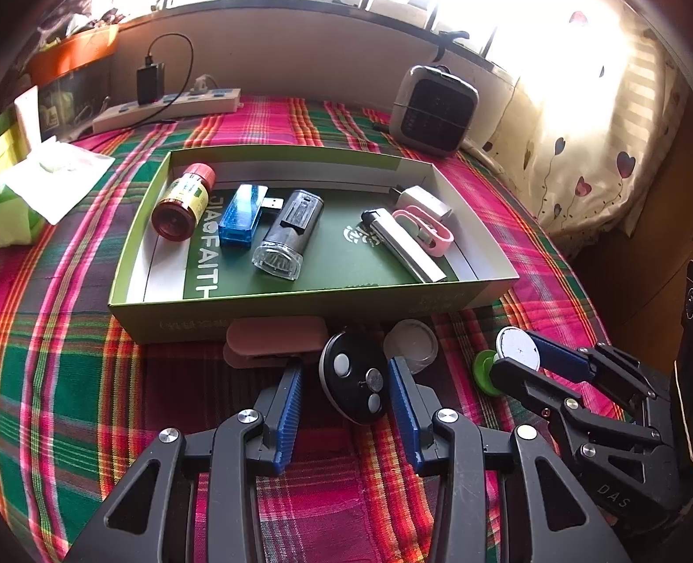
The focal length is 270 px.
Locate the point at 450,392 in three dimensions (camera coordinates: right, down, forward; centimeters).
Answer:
(6.0, 6.4, 13.9)

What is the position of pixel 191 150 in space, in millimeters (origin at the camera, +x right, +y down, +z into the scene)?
(-120, -104, 169)

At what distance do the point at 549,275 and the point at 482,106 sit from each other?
1.512 feet

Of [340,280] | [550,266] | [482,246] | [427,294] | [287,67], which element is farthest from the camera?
[287,67]

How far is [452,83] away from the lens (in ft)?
0.945

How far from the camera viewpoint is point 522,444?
57 mm

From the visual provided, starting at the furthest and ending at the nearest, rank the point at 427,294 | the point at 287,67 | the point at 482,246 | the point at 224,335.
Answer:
the point at 287,67 → the point at 482,246 → the point at 427,294 → the point at 224,335

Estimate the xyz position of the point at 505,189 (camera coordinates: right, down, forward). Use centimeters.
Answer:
(28.1, -16.7, 40.1)

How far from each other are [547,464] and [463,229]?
20.3 cm

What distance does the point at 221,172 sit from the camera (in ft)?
0.624

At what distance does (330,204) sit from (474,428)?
0.190 meters

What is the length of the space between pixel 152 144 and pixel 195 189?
0.189m

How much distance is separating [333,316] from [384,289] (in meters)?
0.029

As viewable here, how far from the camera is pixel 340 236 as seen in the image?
0.632 feet

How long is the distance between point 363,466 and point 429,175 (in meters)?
0.254

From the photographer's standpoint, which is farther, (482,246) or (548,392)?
(482,246)

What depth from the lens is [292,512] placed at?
0.272 feet

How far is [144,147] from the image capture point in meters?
0.224

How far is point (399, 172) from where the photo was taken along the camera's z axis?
245 millimetres

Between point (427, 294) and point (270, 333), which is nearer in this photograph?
point (270, 333)

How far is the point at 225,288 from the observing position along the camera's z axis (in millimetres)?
142

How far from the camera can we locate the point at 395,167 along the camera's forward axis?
24.0cm
